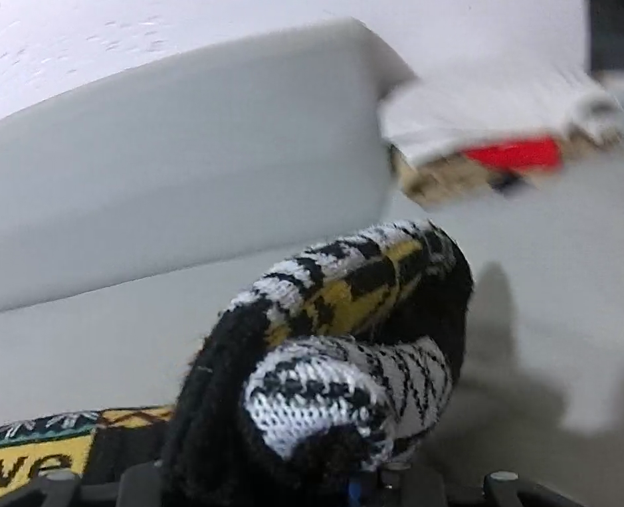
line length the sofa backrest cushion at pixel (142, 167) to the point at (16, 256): 24 centimetres.
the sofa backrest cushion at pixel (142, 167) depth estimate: 59 centimetres.
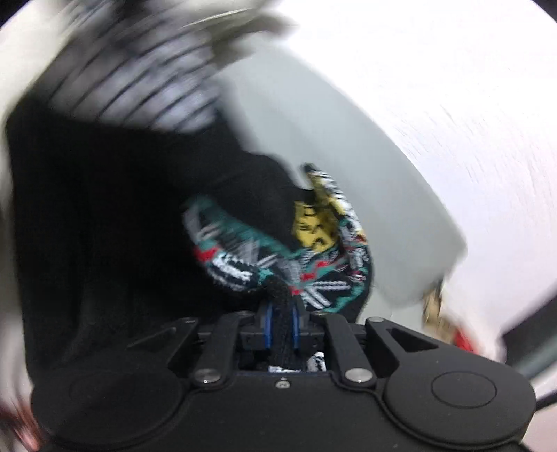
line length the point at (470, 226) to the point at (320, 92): 56 centimetres.
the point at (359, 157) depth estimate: 57 centimetres.
